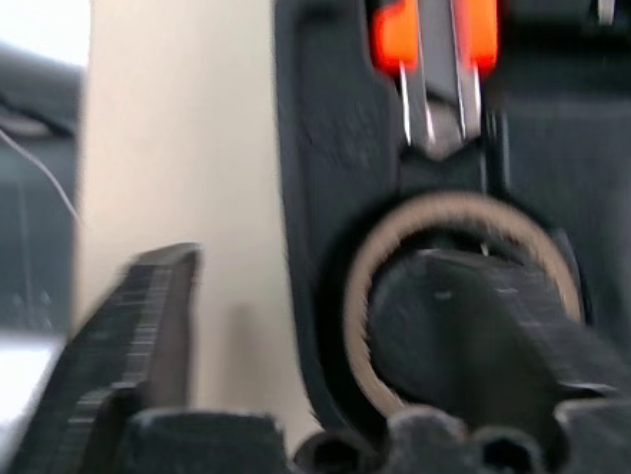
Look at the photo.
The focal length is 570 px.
range delta the surface at (402, 205) minus the surface at (558, 338): 0.05 m
the surface at (150, 5) depth: 0.14 m
the surface at (212, 6) camera depth: 0.14 m
distance camera to the surface at (322, 100): 0.12 m
the surface at (558, 338) distance from the surface at (108, 156): 0.10 m
depth at the surface at (460, 141): 0.13 m
